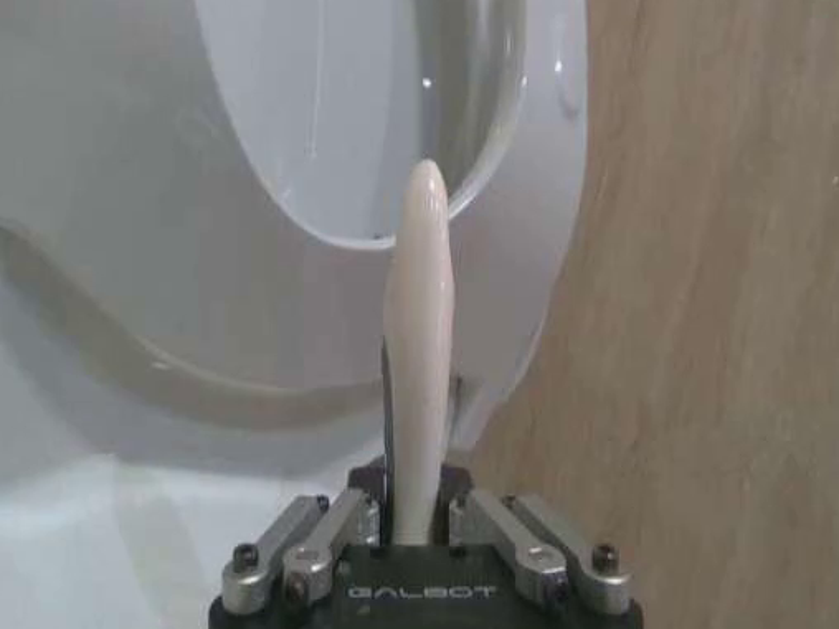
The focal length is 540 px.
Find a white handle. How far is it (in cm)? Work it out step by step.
Pixel: (418, 299)
Opposite edges: (387, 352), (450, 352)
Apparent size = 450 - 387 = 63 px
Real size ≈ 2.0 cm
Distance from the camera = focal length · real size / apparent size = 540 · 2.0 / 63 = 17.1 cm
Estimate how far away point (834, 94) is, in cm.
51.9
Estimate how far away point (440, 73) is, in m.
0.371
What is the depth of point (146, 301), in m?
0.233
